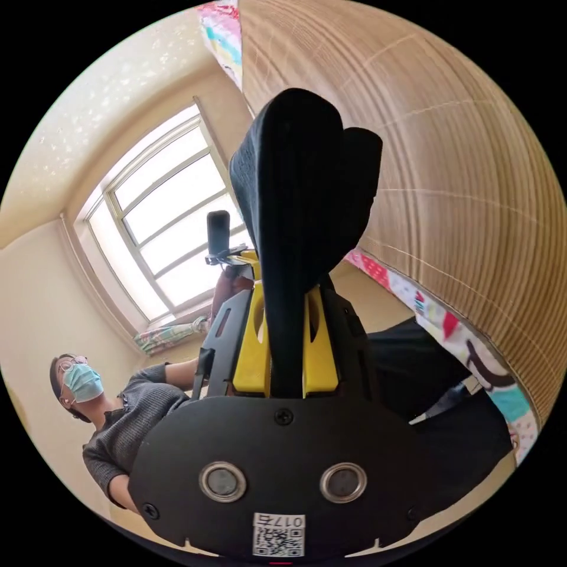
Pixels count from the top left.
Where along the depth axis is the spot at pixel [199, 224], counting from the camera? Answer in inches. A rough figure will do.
About 50 inches.

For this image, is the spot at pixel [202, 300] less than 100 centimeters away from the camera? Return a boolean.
False

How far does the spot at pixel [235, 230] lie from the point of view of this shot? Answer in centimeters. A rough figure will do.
About 132 centimeters.

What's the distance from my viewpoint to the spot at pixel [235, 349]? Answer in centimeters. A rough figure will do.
About 7 centimeters.

